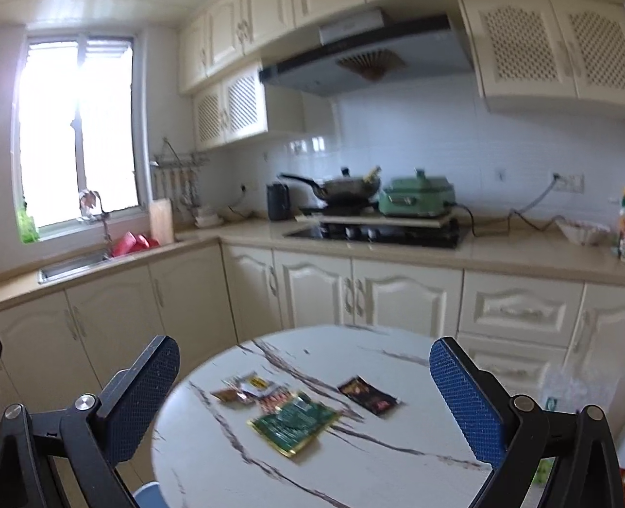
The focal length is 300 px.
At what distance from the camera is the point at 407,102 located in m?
1.274

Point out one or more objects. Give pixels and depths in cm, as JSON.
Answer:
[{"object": "dark wrapper", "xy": [367, 395], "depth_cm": 42.6}, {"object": "wok", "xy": [344, 189], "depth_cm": 118.9}, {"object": "green appliance", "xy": [416, 199], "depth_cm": 94.6}, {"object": "round white marble table", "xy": [353, 488], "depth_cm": 26.6}, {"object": "green packet", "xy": [293, 423], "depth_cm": 37.5}]

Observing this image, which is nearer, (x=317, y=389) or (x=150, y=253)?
(x=317, y=389)

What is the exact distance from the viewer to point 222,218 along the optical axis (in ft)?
6.463

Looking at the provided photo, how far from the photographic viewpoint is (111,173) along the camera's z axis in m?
1.553

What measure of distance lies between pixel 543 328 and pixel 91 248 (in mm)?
2062

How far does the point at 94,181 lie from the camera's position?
146.4cm

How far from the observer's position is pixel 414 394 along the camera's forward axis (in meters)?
0.417

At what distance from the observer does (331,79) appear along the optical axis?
121.4 centimetres

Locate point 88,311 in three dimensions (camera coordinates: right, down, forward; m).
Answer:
(-0.925, 0.238, 0.973)

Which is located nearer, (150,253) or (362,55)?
(362,55)

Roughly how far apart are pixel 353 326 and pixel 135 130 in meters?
1.880

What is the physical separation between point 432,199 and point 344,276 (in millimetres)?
414

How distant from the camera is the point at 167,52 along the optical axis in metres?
1.604

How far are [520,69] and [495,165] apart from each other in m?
0.500

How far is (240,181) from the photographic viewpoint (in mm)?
2112

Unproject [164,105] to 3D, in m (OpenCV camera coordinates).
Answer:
(-0.987, -1.008, 1.669)

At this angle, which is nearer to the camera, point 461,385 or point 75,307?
point 461,385
